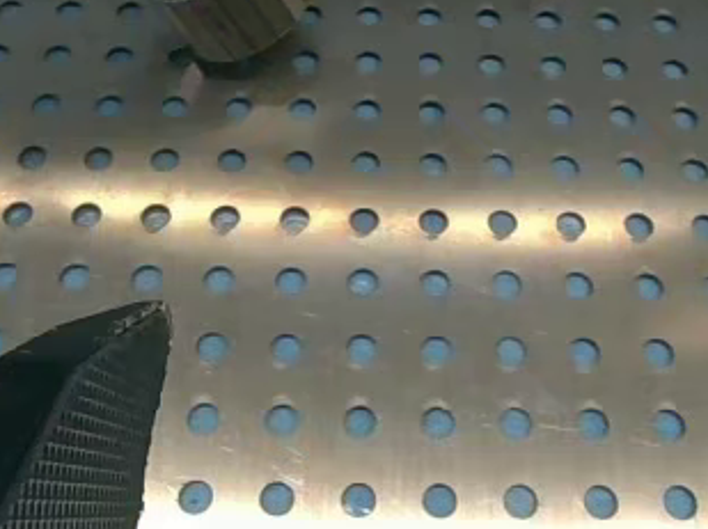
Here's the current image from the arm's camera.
distance from camera to point (569,53)? Give it in cm.
24.4
distance from camera to point (571,85)? Give it in cm.
23.8
distance from camera to point (289,140)? Give it in cm.
22.7
distance from camera to point (489,308)? Give it in cm.
20.6
distance from camera to point (496,395)? Give it in cm.
19.6
distance from camera to point (601,269)? Give it in cm.
21.3
